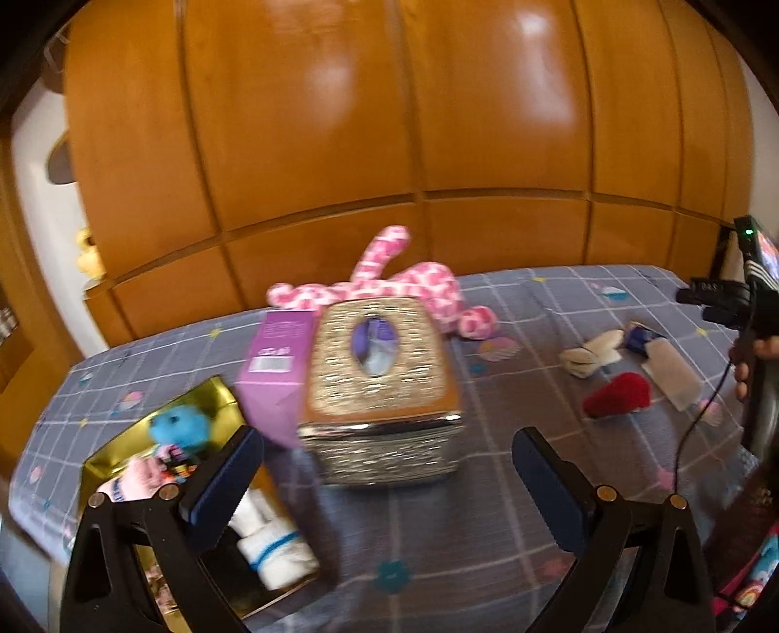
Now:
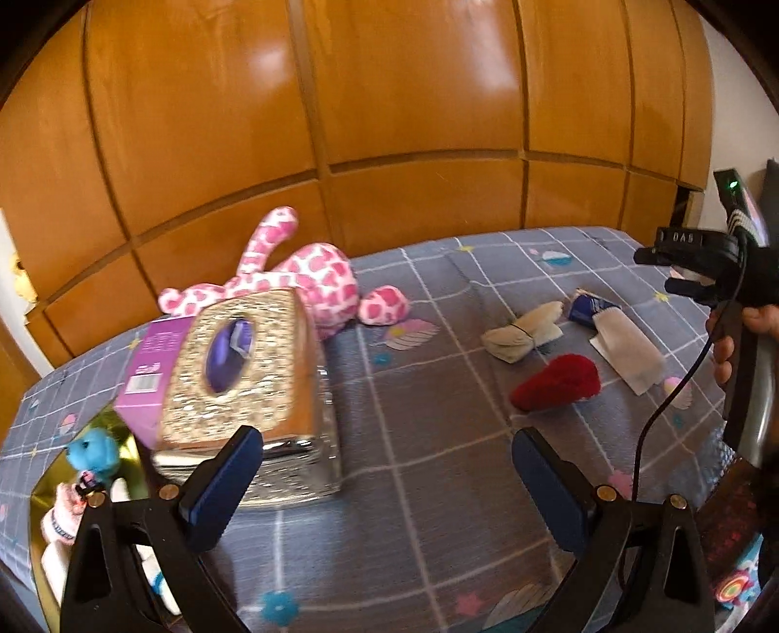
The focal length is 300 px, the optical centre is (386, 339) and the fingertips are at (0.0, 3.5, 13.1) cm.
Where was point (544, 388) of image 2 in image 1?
[608, 399]
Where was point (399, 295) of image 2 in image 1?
[491, 315]
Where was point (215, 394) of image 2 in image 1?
[370, 375]
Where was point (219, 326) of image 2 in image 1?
[356, 321]
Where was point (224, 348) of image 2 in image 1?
[362, 340]
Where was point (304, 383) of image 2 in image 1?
[449, 372]
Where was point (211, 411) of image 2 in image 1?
[370, 389]
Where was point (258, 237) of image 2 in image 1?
[375, 249]
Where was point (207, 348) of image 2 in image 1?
[350, 338]
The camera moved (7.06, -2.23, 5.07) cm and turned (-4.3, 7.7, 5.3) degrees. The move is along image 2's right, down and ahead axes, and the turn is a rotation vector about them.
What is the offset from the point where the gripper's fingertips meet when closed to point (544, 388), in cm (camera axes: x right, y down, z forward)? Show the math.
In image 1: (608, 399)
Lens distortion: too large to triangulate
Estimated depth ≈ 24.0 cm
Right of the camera ≈ 14.2 cm
Down from the camera ≈ 4.4 cm
Offset = (right, down, depth) − fingertips = (14.2, 4.4, 24.0) − (0.0, 3.5, 13.1) = (14.2, 0.9, 10.9) cm
Between the fingers? no
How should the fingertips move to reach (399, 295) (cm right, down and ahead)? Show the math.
In image 1: (491, 315)
Lens distortion: too large to triangulate
Estimated depth ≈ 36.0 cm
Right of the camera = (x − centre x) × depth ÷ focal length = (399 − 386) × 36.0 ÷ 300 = 1.6 cm
Down from the camera = (y − centre y) × depth ÷ focal length = (295 − 339) × 36.0 ÷ 300 = -5.3 cm
Offset = (right, down, depth) − fingertips = (1.6, -5.3, 36.0) − (0.0, 3.5, 13.1) = (1.6, -8.8, 22.9) cm
Between the fingers? no
